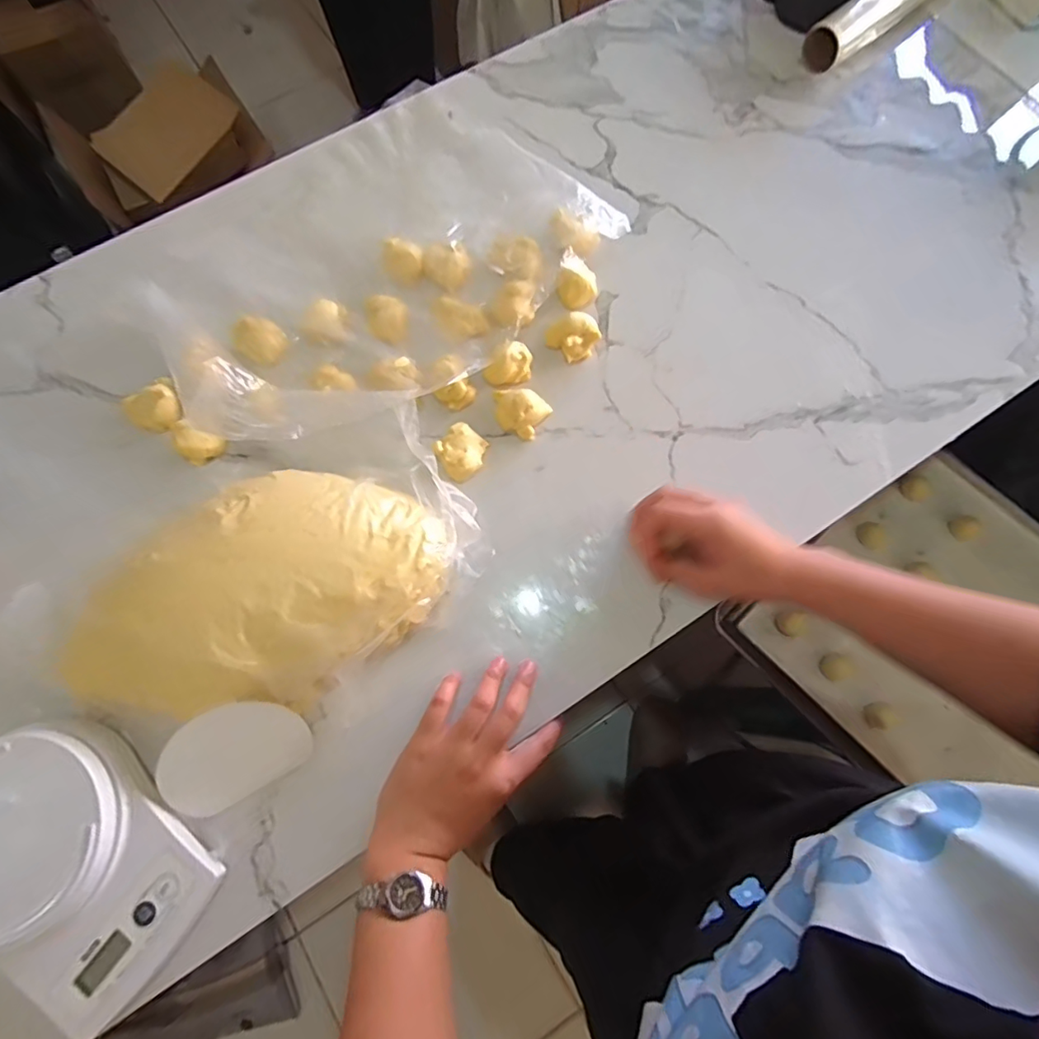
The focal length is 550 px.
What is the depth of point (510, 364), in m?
0.466
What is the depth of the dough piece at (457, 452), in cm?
45.8
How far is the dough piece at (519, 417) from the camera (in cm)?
46.5
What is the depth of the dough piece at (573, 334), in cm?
48.6
